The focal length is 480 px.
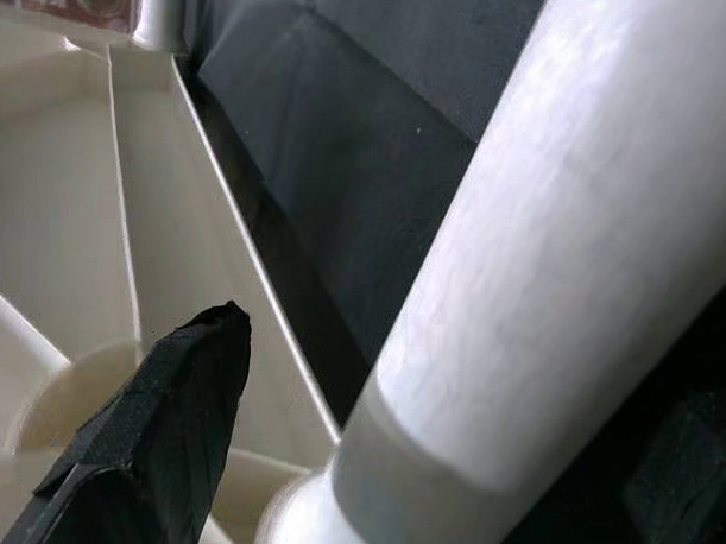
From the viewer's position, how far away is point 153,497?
2.51 inches

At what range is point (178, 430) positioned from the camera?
0.227 feet

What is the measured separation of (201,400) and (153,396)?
0.44 inches

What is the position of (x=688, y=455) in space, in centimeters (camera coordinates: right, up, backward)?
(5.0, -2.8, -7.3)

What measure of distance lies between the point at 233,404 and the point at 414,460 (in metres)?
0.04

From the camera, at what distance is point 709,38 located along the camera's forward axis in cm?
5.7

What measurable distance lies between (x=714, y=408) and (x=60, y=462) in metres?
0.10

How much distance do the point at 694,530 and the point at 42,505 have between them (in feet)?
0.31

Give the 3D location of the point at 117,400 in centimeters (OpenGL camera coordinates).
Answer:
(-3.5, -1.8, -6.8)

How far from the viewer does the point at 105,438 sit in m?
0.06

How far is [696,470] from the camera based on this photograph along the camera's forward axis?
0.264 feet

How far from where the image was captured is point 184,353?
7.5 cm

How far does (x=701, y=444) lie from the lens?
76mm

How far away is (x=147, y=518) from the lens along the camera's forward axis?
64 millimetres

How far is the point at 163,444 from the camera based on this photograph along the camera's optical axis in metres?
0.07

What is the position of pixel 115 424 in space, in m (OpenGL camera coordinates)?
(-0.033, -0.020, -0.064)
